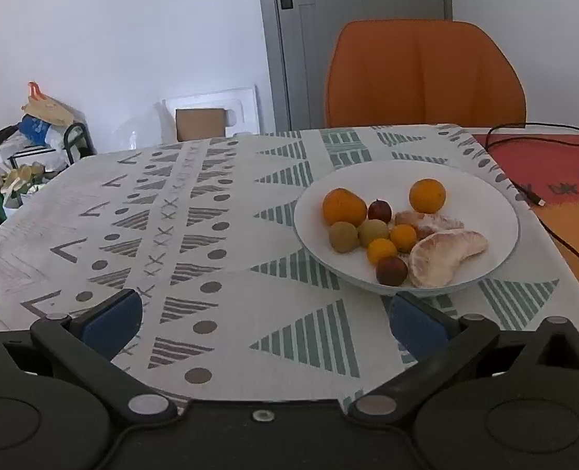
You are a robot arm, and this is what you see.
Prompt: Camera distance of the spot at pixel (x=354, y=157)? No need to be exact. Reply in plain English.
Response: From where the picture was taken, the spot at pixel (x=354, y=157) is about 51 centimeters away.

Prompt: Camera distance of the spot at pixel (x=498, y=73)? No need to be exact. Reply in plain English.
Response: From where the picture was taken, the spot at pixel (x=498, y=73) is about 74 centimeters away.

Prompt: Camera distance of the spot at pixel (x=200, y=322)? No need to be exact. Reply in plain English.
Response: From where the picture was taken, the spot at pixel (x=200, y=322) is about 30 centimeters away.

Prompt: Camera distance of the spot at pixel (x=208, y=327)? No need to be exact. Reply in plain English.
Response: From where the picture was taken, the spot at pixel (x=208, y=327) is about 29 centimeters away.

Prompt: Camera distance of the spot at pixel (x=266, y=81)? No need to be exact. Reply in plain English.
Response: From where the picture was taken, the spot at pixel (x=266, y=81) is about 171 centimeters away.

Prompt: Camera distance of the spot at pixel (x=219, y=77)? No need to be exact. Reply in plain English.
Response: From where the picture was taken, the spot at pixel (x=219, y=77) is about 169 centimeters away.

